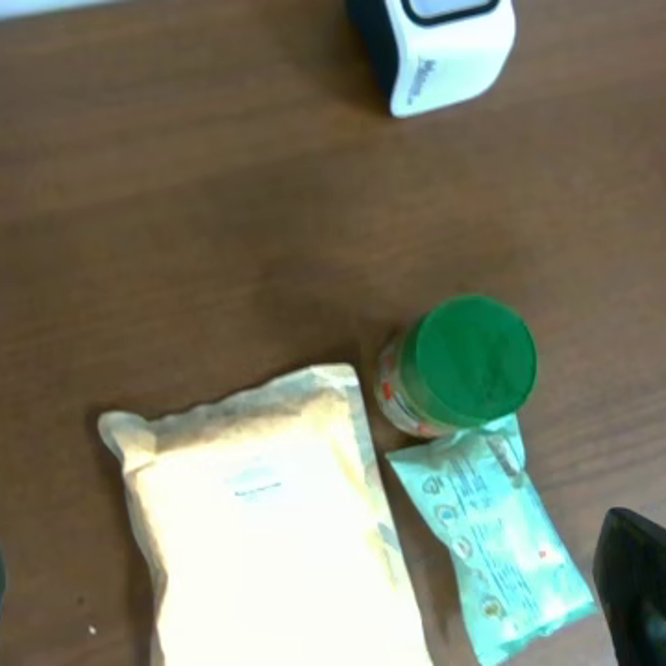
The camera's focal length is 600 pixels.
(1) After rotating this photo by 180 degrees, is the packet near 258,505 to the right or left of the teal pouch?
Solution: Right.
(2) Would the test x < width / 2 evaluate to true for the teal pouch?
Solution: No.
